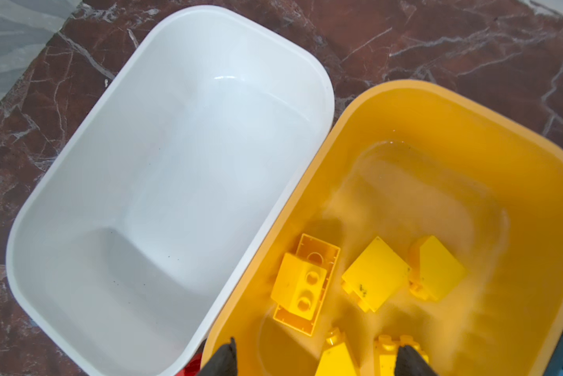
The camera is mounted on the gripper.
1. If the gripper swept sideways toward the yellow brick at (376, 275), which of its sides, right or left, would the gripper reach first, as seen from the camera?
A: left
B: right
A
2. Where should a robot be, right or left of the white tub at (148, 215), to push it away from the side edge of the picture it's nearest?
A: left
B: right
A
